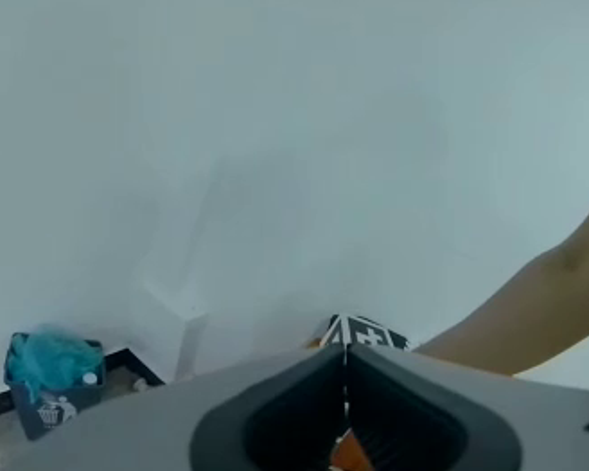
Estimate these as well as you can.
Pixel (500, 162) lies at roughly 22.9 in from the camera.
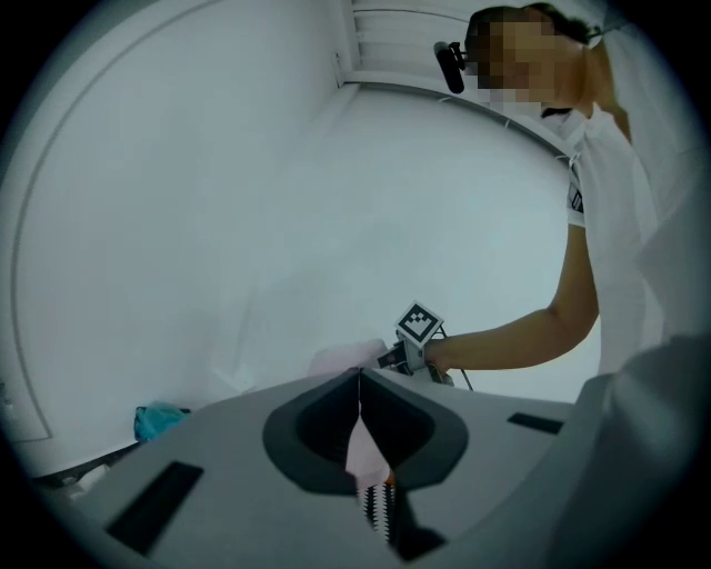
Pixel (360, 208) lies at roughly 30.4 in from the camera.
